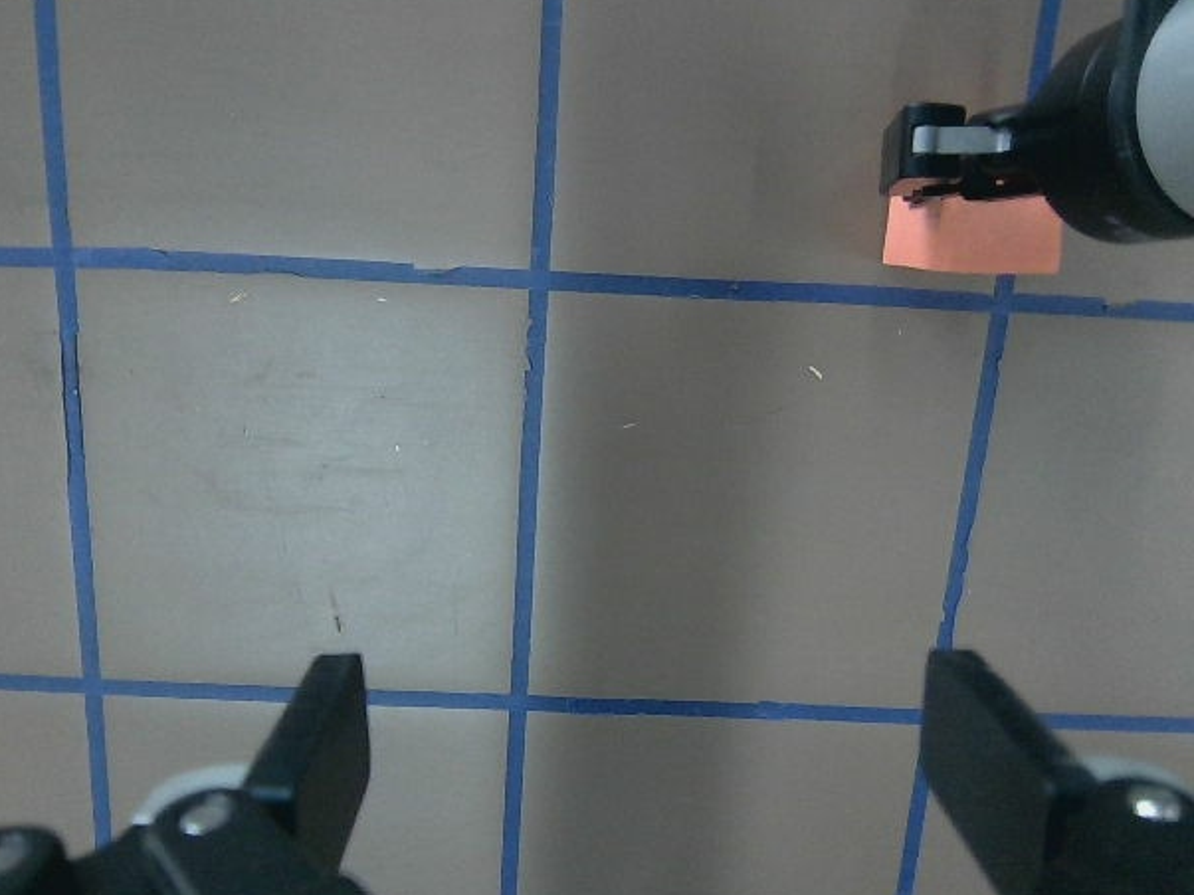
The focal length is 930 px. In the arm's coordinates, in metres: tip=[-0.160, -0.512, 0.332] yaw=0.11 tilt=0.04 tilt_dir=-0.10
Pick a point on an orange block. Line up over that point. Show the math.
Orange block: pixel (959, 236)
Going straight down, the gripper lands at: (588, 380)
Offset right in the picture ~ 0.168 m
Offset up in the picture ~ 0.071 m
Picture right, in the arm's axes = (cos(yaw), sin(yaw)) = (cos(0.11), sin(0.11)) = (0.994, 0.110)
Picture up, in the arm's axes = (-sin(yaw), cos(yaw)) = (-0.110, 0.994)
Move = offset right * picture right + offset up * picture up = 0.168 * (0.994, 0.110) + 0.071 * (-0.110, 0.994) = (0.159, 0.089) m
Goal = tip + move = (-0.160, -0.512) + (0.159, 0.089) = (-0.001, -0.423) m
Length of the move = sqrt(0.159**2 + 0.089**2) = 0.182 m
Already lined up (within 0.02 m)? 0.182 >= 0.02, so no
